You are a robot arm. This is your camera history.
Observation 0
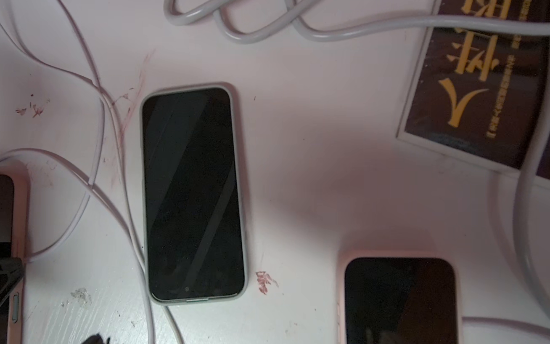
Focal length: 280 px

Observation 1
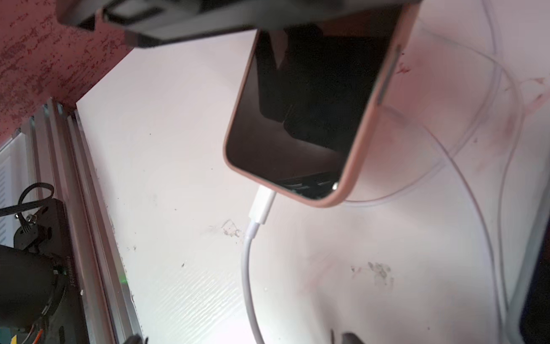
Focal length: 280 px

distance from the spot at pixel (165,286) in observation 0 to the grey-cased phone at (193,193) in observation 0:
66 mm
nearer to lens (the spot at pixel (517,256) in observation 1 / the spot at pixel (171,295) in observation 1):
the spot at pixel (517,256) in observation 1
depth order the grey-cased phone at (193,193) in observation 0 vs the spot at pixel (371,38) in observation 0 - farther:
the spot at pixel (371,38) in observation 0
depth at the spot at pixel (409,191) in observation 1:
200 mm
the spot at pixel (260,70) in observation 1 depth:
152 mm
